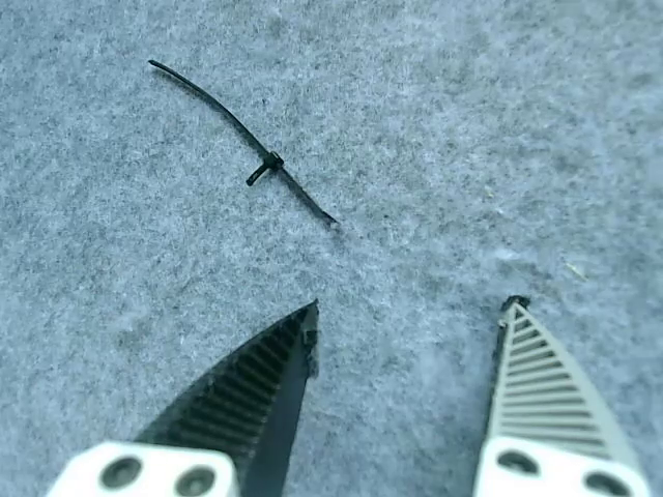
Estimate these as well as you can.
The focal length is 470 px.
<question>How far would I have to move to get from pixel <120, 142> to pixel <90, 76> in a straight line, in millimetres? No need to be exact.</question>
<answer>39 mm</answer>
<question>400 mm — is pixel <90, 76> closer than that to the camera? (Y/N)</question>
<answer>Y</answer>
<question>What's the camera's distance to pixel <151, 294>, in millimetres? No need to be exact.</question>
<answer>165 mm</answer>
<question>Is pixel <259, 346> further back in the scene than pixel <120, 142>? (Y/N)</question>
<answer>N</answer>
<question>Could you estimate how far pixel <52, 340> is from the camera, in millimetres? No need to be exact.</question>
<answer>179 mm</answer>
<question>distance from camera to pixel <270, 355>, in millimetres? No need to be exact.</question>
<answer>107 mm</answer>
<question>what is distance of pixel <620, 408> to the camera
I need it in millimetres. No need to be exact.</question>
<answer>110 mm</answer>
